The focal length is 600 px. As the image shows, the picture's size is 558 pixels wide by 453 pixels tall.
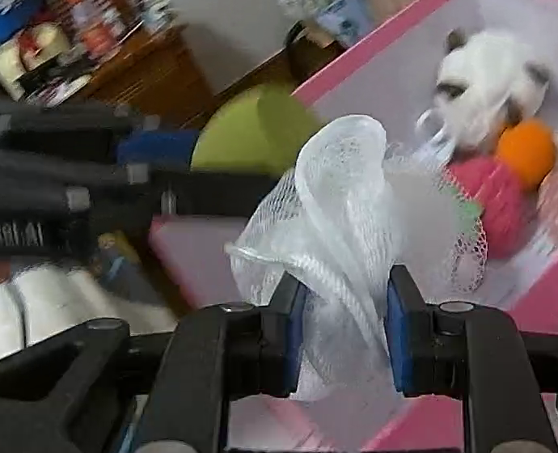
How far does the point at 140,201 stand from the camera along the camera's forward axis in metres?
0.182

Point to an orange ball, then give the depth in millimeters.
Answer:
(526, 150), 358 millimeters

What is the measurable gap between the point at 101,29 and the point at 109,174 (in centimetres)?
123.9

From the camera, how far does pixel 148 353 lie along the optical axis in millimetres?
94

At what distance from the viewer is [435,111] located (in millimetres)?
434

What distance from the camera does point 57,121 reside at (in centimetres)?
23.5

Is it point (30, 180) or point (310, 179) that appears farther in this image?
point (30, 180)

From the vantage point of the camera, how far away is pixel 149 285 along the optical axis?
118.2cm

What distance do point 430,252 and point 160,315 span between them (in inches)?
41.07

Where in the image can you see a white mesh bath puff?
[348, 205]

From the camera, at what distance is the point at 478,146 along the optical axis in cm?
38.6

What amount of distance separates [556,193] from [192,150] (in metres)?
0.222

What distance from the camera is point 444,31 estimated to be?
405 mm

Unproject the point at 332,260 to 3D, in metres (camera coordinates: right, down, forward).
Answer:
(0.012, 0.007, 0.132)

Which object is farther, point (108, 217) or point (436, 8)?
point (436, 8)

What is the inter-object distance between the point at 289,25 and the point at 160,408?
186.0 centimetres

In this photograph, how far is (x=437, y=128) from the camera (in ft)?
1.456

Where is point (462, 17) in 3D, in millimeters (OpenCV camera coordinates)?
(134, -151, 407)

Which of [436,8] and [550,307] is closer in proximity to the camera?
[550,307]
